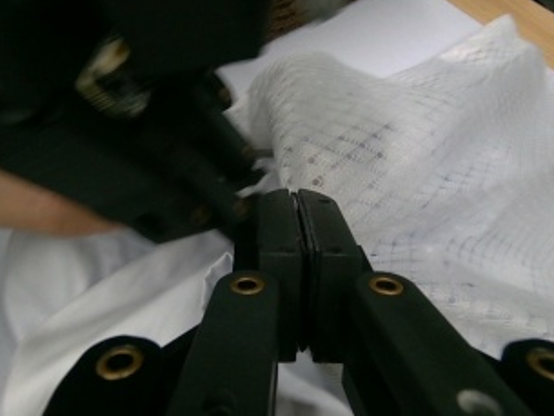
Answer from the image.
The spot at (480,17) is how far from the camera?
Options: 57.8 cm | 21.3 cm | 95.1 cm | 35.1 cm
-> 35.1 cm
How far does the camera sit from the spot at (333,287)?
Options: 2.7 cm | 4.1 cm | 9.8 cm | 6.4 cm
-> 9.8 cm
Given the spot at (255,342) and the spot at (277,51), return the one closer to the camera.
Options: the spot at (255,342) | the spot at (277,51)
-> the spot at (255,342)
From where this photo was taken, how far away is the spot at (464,11)?
Options: 8.7 cm | 35.3 cm | 17.6 cm | 71.1 cm
-> 35.3 cm
What's the depth to the spot at (311,318)?
Options: 17.2 cm | 10.3 cm
-> 10.3 cm
In this picture, how far from the camera is the spot at (77,117)?
Options: 15.1 cm | 6.9 cm | 3.2 cm | 32.9 cm
-> 6.9 cm
How far would I have to move to get from the spot at (77,117) to the spot at (480,17) in a straight line?
Options: 62.4 cm | 38.4 cm
-> 38.4 cm
Find the distance between the spot at (277,51) and the spot at (255,342).
Options: 28.6 cm | 16.3 cm
-> 28.6 cm
